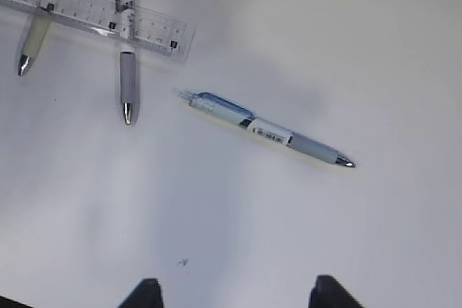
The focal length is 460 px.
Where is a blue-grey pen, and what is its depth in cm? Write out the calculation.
Position in the image: (207, 102)
Edges: (181, 91), (355, 166)
Apparent size = √((355 − 181)² + (166 − 91)²) = 189 px
True size ≈ 14.9 cm
Distance = focal length × true size / apparent size = 460 × 14.9 / 189 = 36.3 cm
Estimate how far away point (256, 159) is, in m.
0.365
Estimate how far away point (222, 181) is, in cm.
36.5
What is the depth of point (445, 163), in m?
0.363
